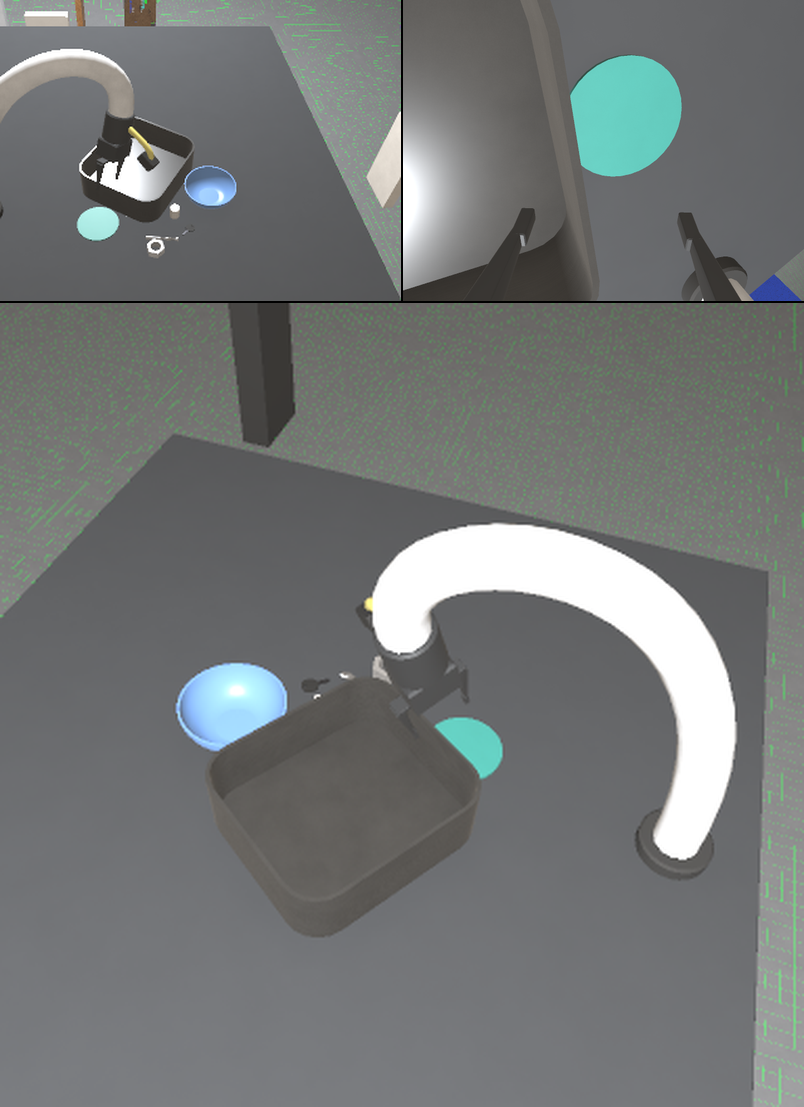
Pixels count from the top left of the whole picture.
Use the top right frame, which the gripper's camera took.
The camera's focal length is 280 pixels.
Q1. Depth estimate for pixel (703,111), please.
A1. ~0.252 meters.

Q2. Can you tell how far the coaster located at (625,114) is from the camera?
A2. ~0.224 meters.

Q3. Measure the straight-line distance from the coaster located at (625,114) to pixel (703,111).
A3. ~0.078 meters.

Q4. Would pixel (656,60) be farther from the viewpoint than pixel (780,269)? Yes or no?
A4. No.

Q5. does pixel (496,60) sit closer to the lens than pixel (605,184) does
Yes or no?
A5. Yes.

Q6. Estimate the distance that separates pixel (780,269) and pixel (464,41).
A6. ~2.718 meters.

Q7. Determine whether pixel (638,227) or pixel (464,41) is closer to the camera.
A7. Pixel (464,41).

